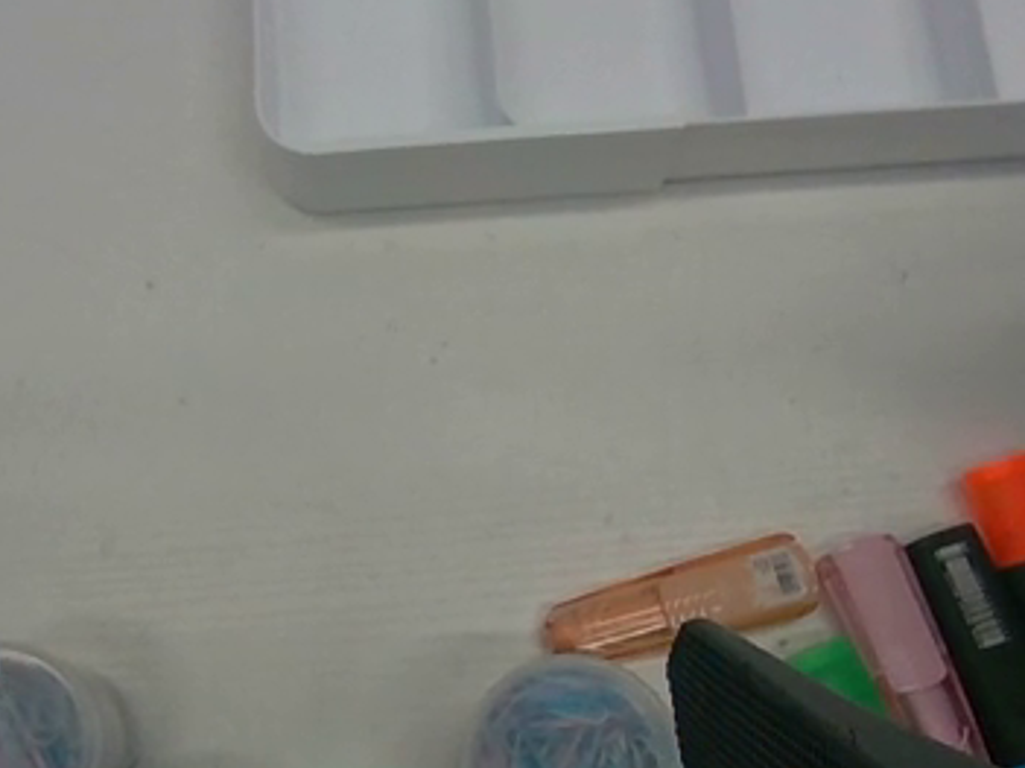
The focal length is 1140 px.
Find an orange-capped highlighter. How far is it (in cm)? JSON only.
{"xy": [751, 582], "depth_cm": 34.9}
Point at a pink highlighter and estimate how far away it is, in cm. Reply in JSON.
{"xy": [868, 582], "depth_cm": 34.8}
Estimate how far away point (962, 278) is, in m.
0.381
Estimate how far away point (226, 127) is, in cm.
40.5
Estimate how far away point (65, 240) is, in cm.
39.8
